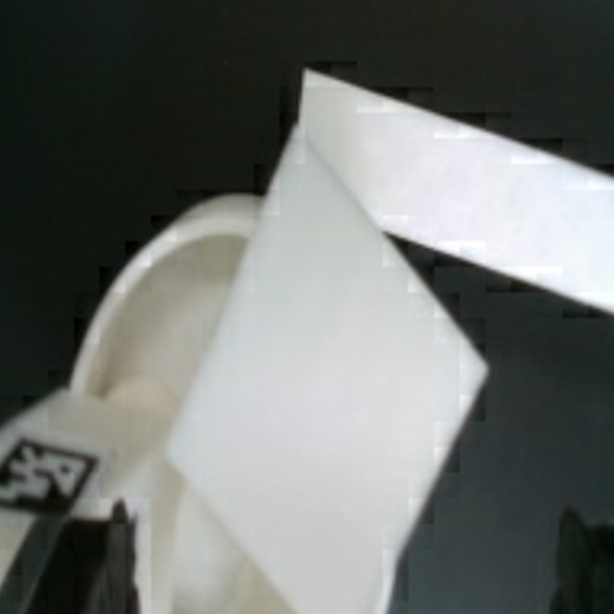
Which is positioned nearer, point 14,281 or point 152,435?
point 152,435

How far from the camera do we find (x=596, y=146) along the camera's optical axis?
0.555 ft

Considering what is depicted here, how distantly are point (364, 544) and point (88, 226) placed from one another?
0.129 meters

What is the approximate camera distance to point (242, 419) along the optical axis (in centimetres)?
7.7

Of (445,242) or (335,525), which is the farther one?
(445,242)

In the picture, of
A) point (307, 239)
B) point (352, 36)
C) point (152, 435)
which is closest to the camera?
point (307, 239)

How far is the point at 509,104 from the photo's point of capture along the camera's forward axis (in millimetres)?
167

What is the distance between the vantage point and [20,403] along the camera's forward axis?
0.179 meters

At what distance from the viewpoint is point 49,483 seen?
0.385ft

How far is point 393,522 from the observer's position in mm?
78

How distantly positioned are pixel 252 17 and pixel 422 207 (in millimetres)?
66

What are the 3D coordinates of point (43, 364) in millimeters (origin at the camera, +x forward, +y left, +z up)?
(177, 91, -11)

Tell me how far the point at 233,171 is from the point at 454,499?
4.06 inches

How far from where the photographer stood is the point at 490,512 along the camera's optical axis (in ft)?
0.611

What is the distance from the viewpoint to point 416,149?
138mm

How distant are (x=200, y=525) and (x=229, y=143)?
0.072 meters

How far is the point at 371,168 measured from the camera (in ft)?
0.454

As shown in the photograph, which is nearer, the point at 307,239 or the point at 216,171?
the point at 307,239

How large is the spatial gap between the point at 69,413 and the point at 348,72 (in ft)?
0.333

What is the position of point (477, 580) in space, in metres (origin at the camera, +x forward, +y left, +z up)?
(0.190, -0.063, -0.057)

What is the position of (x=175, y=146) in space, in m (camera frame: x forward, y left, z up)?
(0.168, 0.044, 0.030)

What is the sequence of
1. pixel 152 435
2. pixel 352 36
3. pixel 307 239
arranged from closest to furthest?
pixel 307 239 → pixel 152 435 → pixel 352 36
